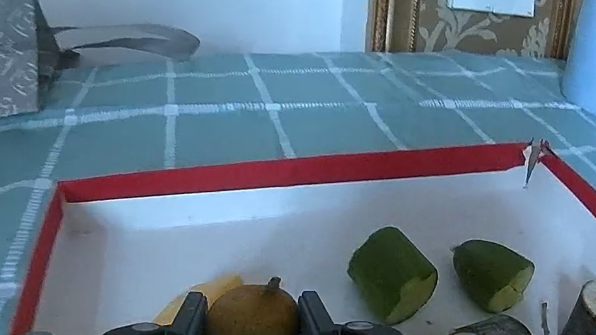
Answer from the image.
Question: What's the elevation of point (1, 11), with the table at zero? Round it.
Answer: 4 inches

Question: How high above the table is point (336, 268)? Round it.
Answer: 0 inches

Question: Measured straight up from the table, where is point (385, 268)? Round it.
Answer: 1 inch

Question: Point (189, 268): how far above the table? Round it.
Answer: 0 inches

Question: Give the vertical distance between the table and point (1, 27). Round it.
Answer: 3 inches

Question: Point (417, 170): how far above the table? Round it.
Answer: 1 inch

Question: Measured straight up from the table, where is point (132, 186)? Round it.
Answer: 1 inch

